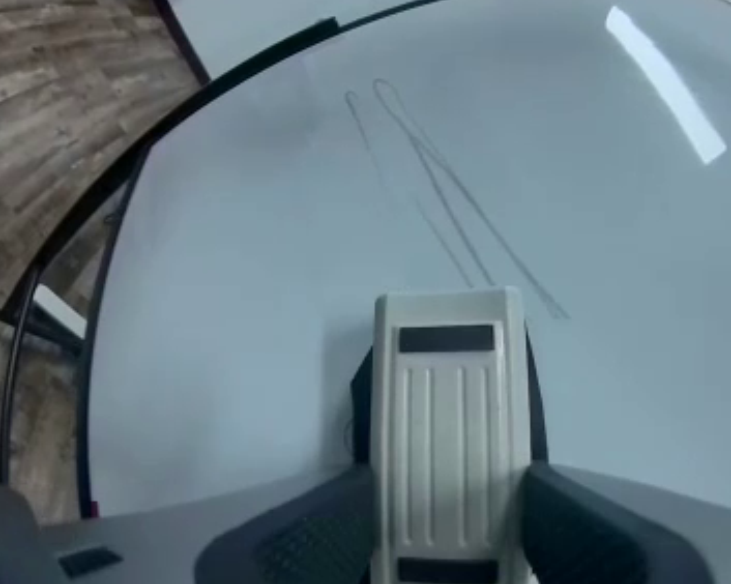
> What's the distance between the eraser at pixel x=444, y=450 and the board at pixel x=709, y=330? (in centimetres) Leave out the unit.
12.5
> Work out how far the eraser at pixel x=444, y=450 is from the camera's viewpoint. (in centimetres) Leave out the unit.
8.6
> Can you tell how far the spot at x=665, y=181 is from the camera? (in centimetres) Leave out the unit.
11.6
